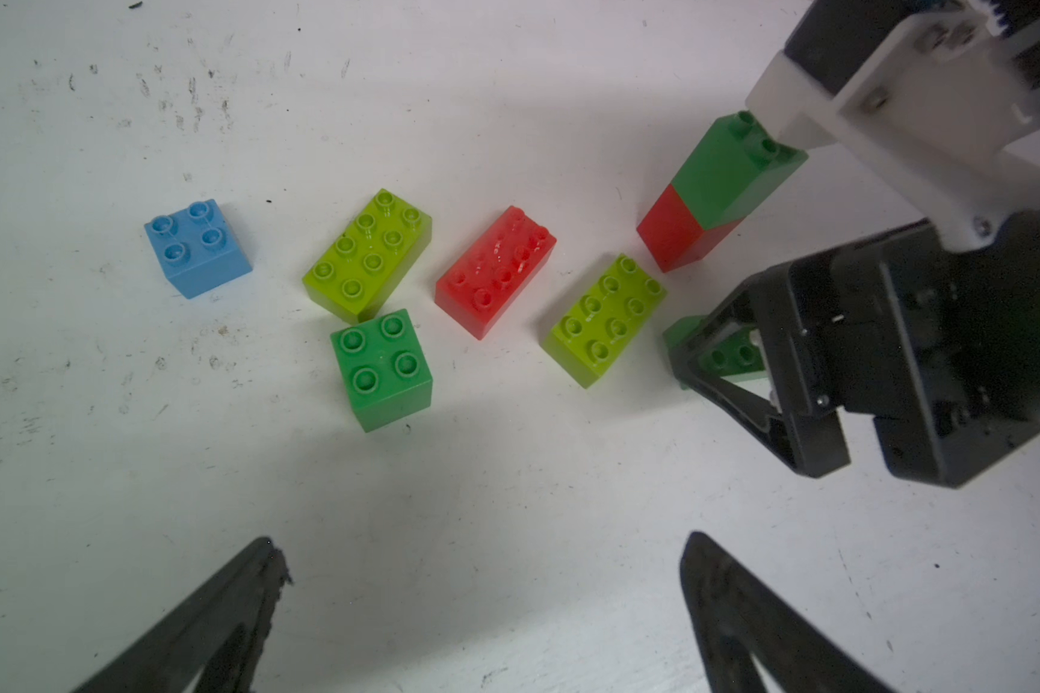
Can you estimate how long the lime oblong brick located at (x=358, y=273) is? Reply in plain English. Looks like 0.065 metres.
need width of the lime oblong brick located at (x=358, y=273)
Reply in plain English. Just about 0.034 metres.
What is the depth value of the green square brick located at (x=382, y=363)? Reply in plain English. Looks like 0.156 metres.
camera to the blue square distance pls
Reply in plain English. Roughly 0.183 metres.
